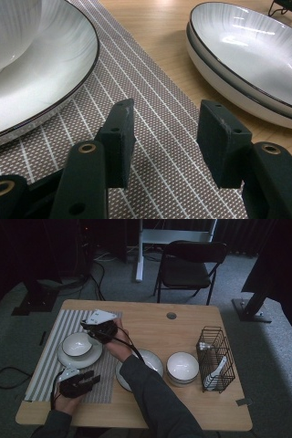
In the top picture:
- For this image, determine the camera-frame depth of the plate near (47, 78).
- 14.4 centimeters
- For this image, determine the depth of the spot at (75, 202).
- 4.7 centimeters
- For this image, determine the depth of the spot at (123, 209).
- 10.4 centimeters
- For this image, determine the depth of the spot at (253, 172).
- 6.6 centimeters
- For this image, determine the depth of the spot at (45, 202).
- 5.9 centimeters
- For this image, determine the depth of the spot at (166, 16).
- 27.8 centimeters
